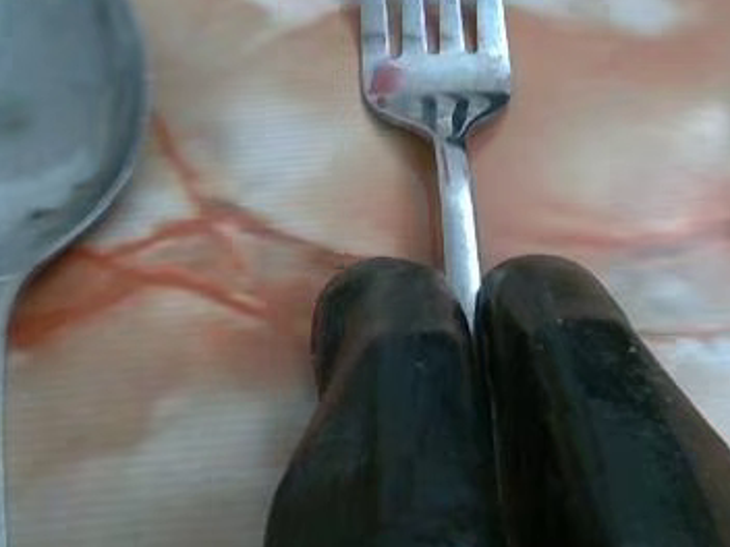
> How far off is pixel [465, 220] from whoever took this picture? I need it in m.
Approx. 0.115 m
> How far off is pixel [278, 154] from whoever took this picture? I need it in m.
Approx. 0.125 m
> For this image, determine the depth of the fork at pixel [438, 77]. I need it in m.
Approx. 0.130 m
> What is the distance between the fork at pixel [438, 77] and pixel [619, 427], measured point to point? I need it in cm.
Approx. 7.7 cm
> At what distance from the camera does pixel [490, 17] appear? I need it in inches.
Approx. 5.4 in
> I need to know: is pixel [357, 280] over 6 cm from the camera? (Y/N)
Y
